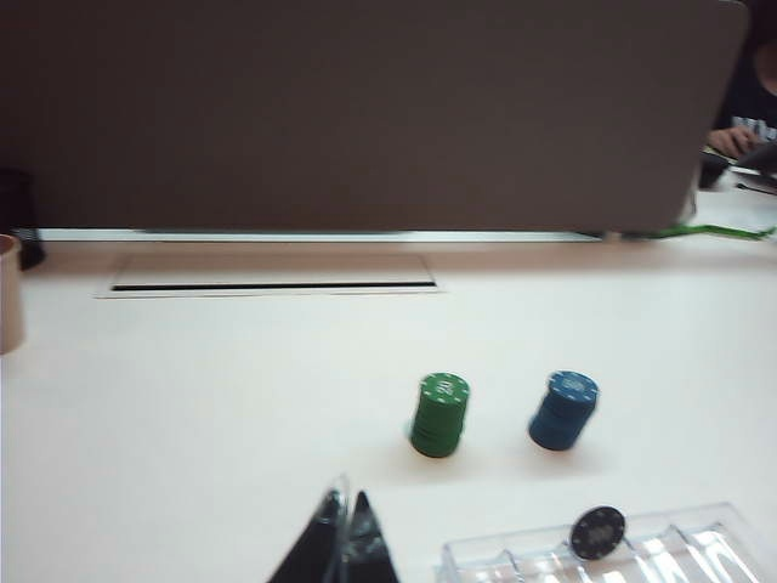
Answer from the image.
Prompt: In the tool frame, what is the left/right and up/down move toward the chip @ (597, 532), in millimeters? Roughly is fine. Digits only. Positive means left and down.
Response: -132, 219

Prompt: How far forward along the approach axis does the chip @ (597, 532) sit relative to the gripper's fingertips, in millimeters? Roughly is fine. Digits only.
Response: 167

